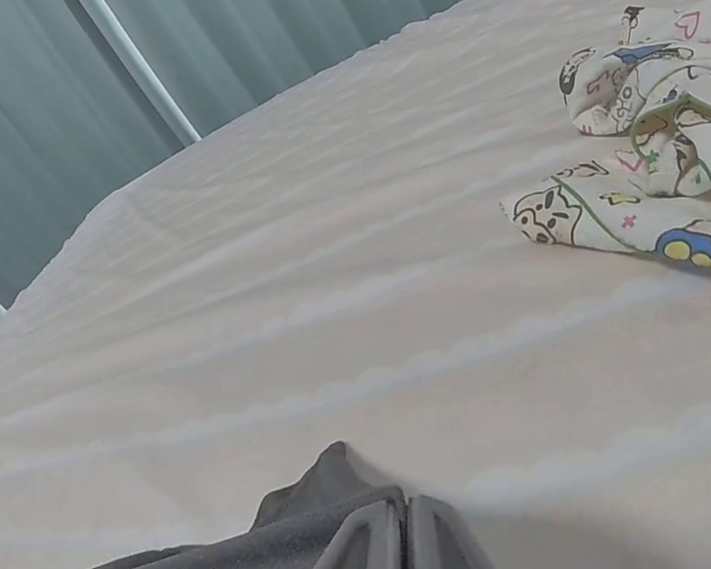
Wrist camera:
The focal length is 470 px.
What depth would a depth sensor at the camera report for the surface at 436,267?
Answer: 11.7 inches
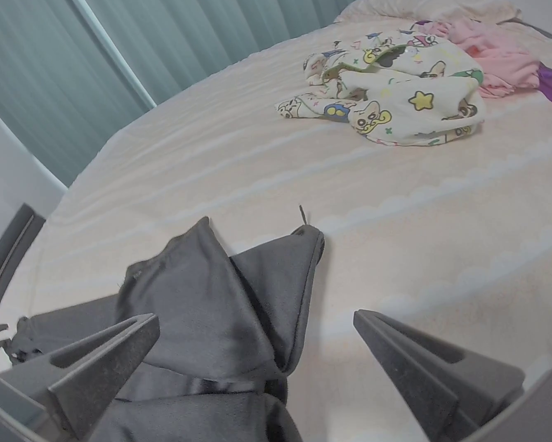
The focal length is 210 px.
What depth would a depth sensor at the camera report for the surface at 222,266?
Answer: 6.8 inches
